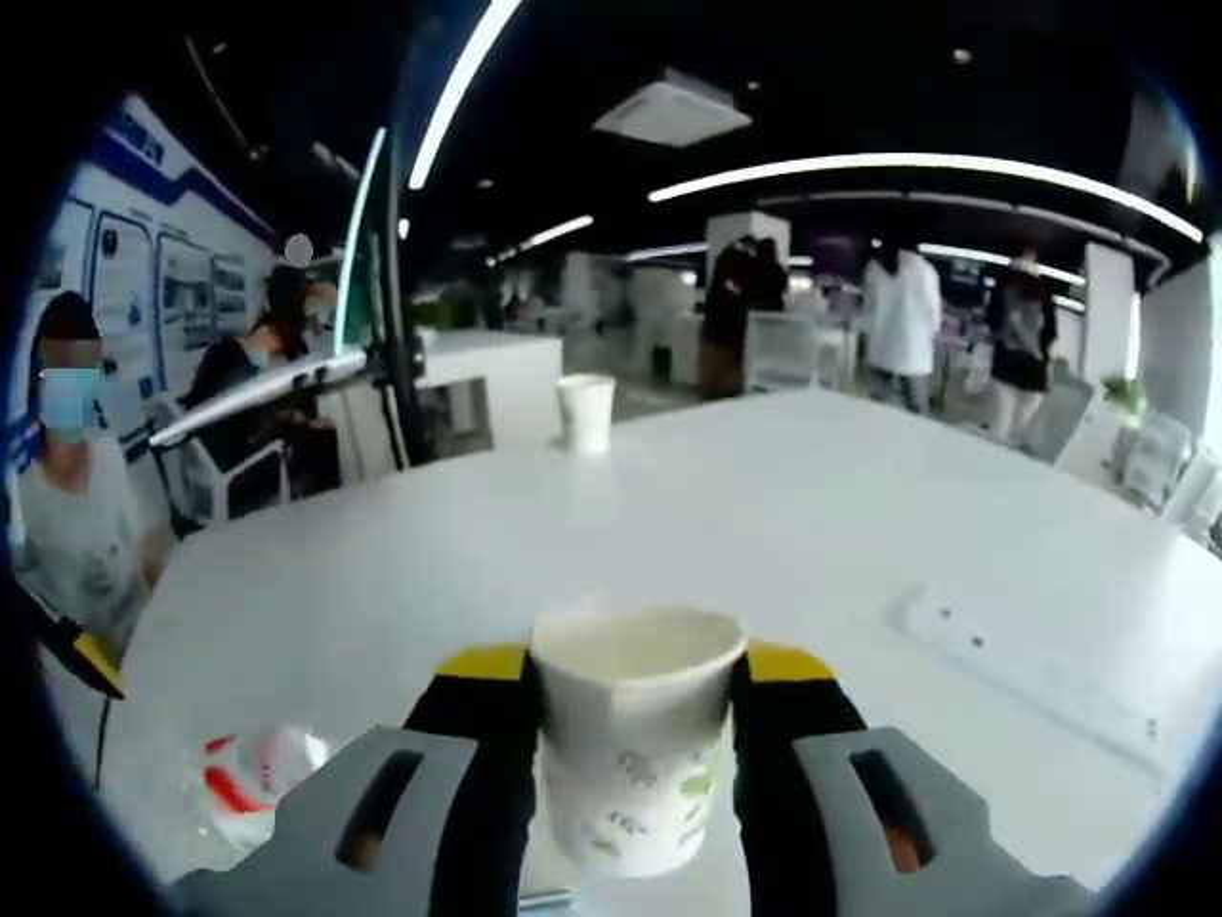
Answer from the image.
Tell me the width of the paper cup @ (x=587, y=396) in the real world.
Around 5.5 centimeters, I'd say.
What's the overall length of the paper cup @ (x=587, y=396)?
About 9.0 centimeters.
